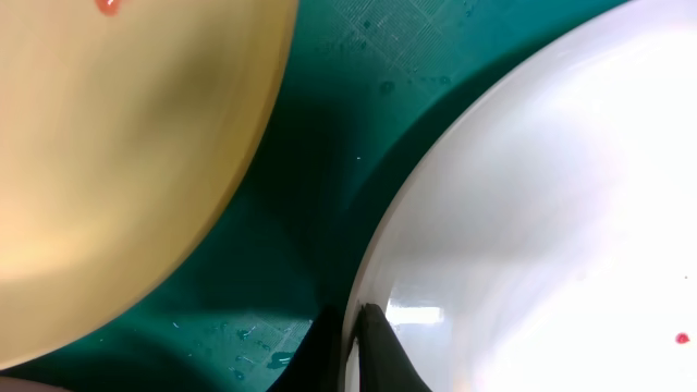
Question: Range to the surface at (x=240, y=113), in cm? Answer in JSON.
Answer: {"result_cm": 8.1}

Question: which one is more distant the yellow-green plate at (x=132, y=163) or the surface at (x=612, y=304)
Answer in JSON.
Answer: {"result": "surface at (x=612, y=304)"}

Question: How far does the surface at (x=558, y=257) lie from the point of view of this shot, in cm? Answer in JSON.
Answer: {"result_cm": 10.1}

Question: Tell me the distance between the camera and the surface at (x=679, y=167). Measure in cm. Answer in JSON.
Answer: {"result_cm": 9.4}

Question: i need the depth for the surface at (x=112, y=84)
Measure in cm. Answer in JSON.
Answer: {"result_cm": 7.8}

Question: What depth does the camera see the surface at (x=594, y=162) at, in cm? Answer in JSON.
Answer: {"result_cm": 9.3}

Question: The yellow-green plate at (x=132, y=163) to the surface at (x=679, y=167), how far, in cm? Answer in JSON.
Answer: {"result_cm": 14.1}

